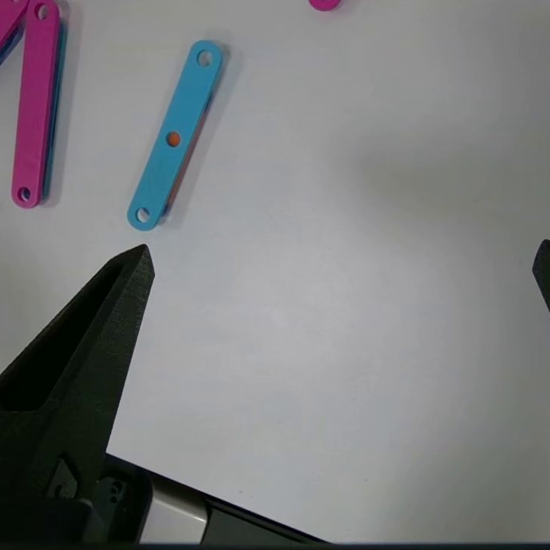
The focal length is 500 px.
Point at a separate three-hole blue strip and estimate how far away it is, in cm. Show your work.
Location: (205, 59)
Endpoints: (140, 229), (213, 42)
Size in the image = sqrt((213 - 140)**2 + (229 - 42)**2) = 201 px
True size ~ 11.9 cm
Distance = focal length * true size / size in the image = 500 * 11.9 / 201 = 29.6 cm
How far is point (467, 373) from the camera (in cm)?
30.5
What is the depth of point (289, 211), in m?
0.31
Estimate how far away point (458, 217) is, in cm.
29.3
